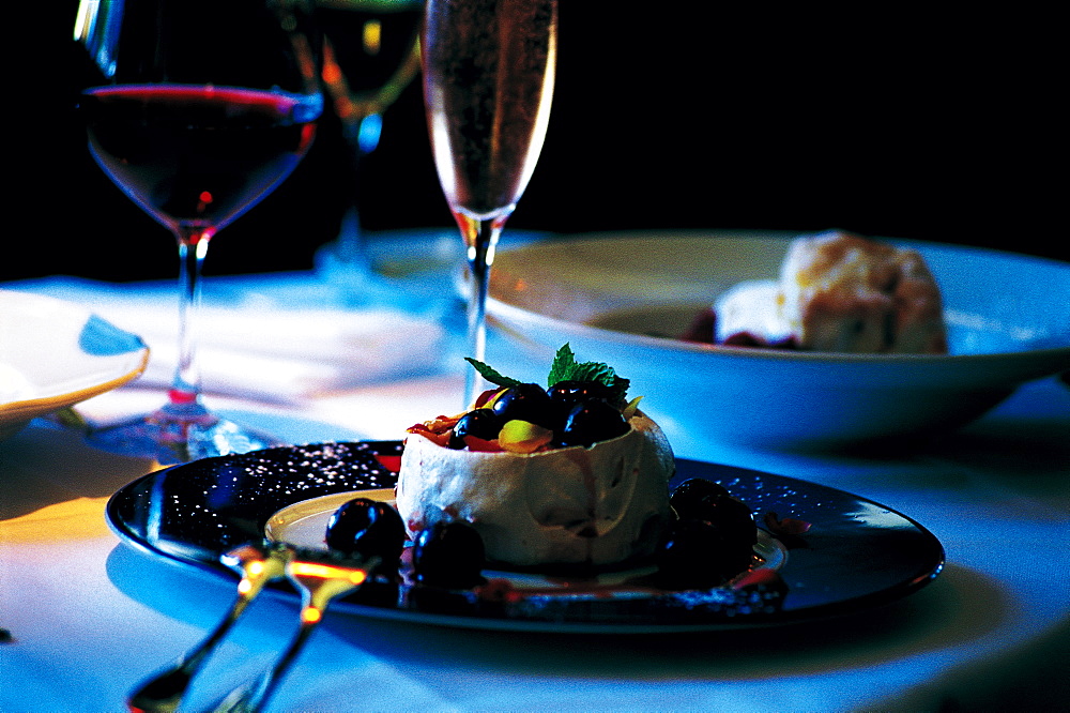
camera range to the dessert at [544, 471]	592 mm.
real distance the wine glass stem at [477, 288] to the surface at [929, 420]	194 mm.
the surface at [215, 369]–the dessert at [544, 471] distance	321 mm.
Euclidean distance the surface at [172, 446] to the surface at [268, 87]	155 mm.
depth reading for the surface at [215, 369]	873 mm.
